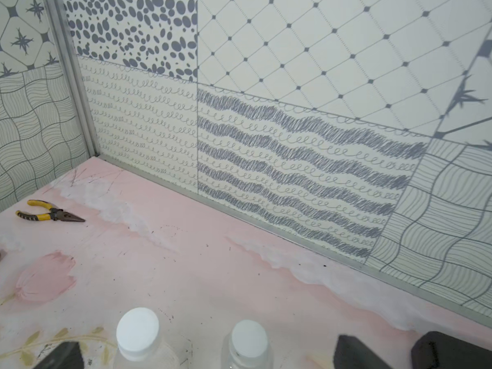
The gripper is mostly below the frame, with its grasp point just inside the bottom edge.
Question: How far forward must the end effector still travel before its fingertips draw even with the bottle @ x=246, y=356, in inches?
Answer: It's 4.6 in.

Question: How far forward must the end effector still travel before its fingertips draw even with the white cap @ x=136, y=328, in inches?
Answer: It's 4.4 in.

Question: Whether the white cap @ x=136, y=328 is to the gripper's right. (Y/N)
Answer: N

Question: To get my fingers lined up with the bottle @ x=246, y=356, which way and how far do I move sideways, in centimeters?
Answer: For the bottle @ x=246, y=356: 3.9 cm right.

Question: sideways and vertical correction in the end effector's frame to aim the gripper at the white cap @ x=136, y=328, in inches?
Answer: You'd move 2.5 in left and 5.0 in down.

